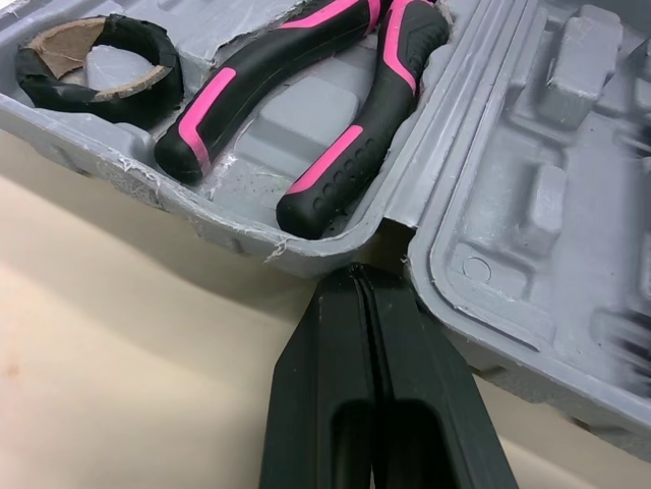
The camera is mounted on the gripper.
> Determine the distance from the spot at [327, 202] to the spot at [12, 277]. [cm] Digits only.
7.9
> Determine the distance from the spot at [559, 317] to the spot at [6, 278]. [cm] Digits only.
13.5
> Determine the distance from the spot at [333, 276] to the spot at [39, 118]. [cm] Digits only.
7.1
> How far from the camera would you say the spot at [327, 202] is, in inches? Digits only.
3.6
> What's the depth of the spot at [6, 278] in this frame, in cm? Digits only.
9.7
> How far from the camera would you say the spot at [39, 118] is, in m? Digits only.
0.084
